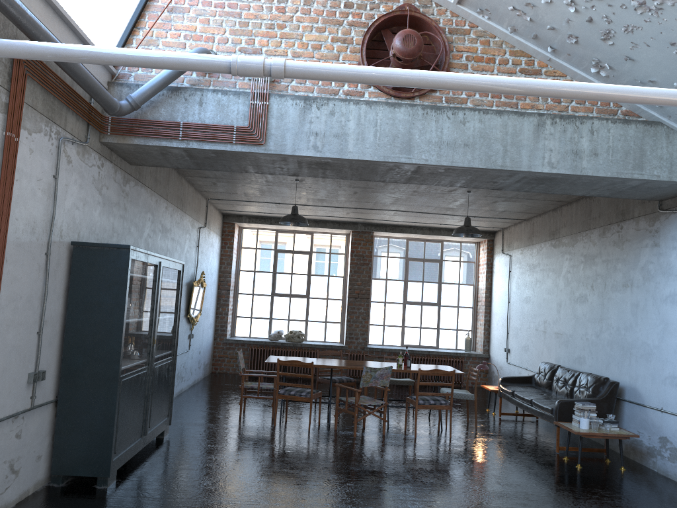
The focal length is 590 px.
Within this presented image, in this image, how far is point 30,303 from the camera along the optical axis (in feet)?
16.4

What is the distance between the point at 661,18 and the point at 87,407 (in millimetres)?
6294

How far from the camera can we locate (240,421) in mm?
8857

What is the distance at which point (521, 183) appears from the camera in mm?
7059

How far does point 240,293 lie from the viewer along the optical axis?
15.2m

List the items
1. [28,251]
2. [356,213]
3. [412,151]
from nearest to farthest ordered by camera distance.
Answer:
1. [28,251]
2. [412,151]
3. [356,213]

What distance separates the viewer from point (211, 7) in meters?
6.55

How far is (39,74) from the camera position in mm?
4829

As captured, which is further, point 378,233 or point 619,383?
point 378,233

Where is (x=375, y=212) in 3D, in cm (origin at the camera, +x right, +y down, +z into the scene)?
(82, -91, 1290)

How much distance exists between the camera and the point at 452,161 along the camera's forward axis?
6.41 m

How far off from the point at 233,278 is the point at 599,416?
30.7ft

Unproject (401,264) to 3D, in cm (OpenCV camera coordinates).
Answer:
(167, 29, 1549)

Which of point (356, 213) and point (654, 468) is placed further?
point (356, 213)

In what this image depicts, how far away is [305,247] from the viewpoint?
1543 cm

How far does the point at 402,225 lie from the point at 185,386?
652 cm

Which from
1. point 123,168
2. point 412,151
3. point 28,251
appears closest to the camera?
point 28,251

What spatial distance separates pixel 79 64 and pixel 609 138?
544 centimetres

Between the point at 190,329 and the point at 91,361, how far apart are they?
6044mm

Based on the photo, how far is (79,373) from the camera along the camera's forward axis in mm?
5554

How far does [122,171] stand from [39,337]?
257cm

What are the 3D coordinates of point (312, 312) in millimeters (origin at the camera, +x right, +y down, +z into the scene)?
(-681, 1526, 15292)
